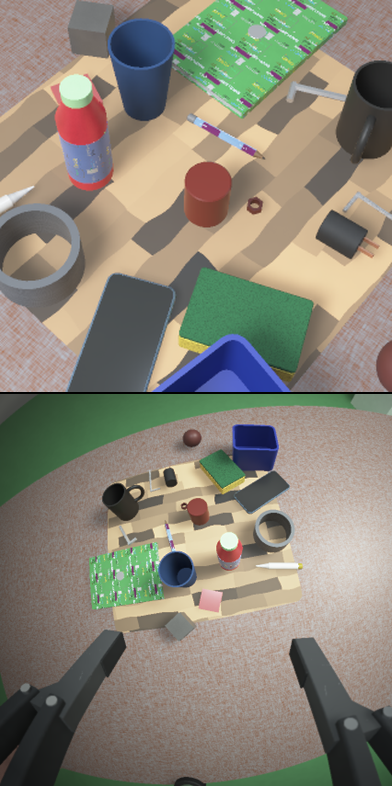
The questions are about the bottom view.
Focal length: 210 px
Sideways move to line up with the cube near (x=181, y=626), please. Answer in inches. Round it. 4 in left
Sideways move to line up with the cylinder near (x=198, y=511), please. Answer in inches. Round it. 2 in left
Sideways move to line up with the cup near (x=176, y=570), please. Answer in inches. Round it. 4 in left
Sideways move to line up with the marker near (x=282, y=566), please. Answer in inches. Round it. 5 in right
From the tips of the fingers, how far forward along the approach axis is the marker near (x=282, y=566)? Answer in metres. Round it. ~0.39 m
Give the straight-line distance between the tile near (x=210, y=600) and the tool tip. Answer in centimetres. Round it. ~40 cm
